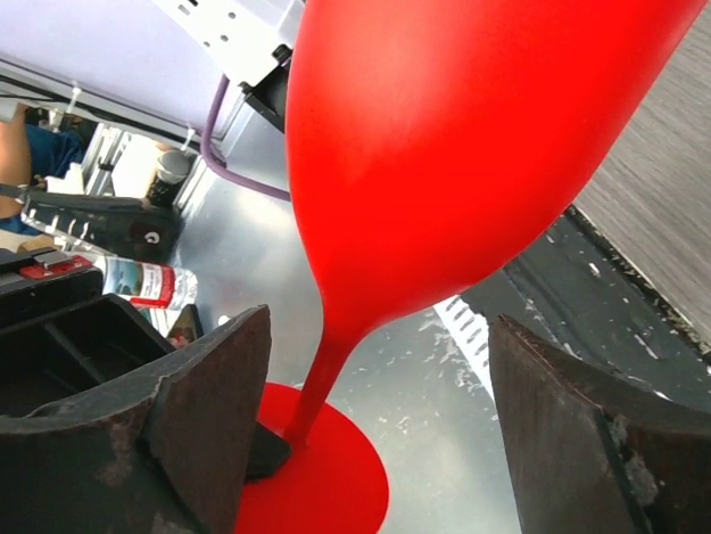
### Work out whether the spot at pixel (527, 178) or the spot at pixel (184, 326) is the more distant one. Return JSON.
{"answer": "spot at pixel (184, 326)"}

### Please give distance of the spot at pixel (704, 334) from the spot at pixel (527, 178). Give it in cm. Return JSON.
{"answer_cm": 24.2}

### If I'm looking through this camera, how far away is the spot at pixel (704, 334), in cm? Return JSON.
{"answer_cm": 26.9}

